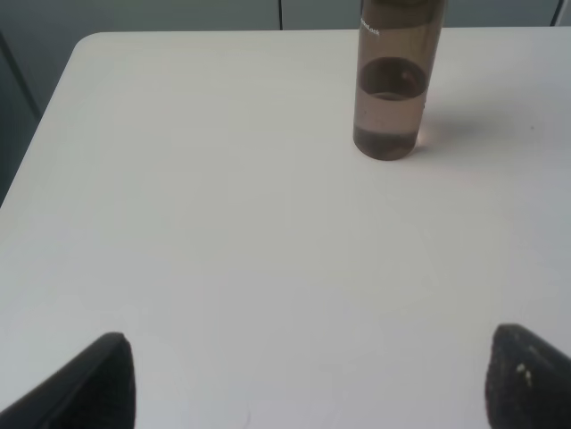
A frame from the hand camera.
Prompt: Tell me by how much the spot at pixel column 335, row 113 is farther from the camera than the bottle at column 393, row 85. Answer in cm. Digits only.
Response: 10.3

Prompt: What's the depth to the spot at pixel column 218, row 215, in cm? Digits only.
Response: 45.4

Prompt: Find which of the spot at pixel column 542, row 288 and the spot at pixel column 514, row 359 lies farther from the camera.
Response: spot at pixel column 542, row 288

Prompt: how far apart the spot at pixel column 276, row 345 and the bottle at column 393, row 85
Answer in cm. Digits only.
Response: 22.1

